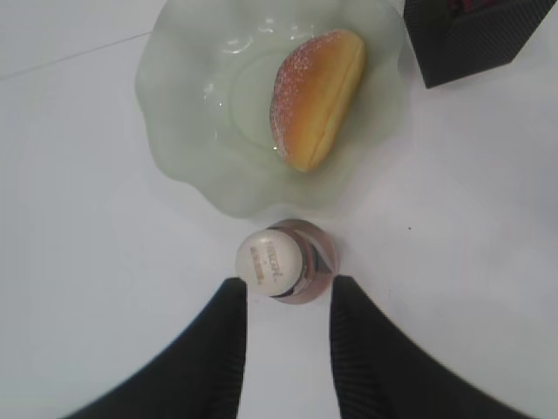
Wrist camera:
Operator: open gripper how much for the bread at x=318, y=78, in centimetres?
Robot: Around 5.8 centimetres across.
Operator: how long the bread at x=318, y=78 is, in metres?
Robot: 0.110 metres end to end.
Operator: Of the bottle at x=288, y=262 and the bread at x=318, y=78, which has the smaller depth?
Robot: Pretty sure it's the bottle.
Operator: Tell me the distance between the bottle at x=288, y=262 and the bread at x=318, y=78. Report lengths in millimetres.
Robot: Straight line: 169 millimetres.
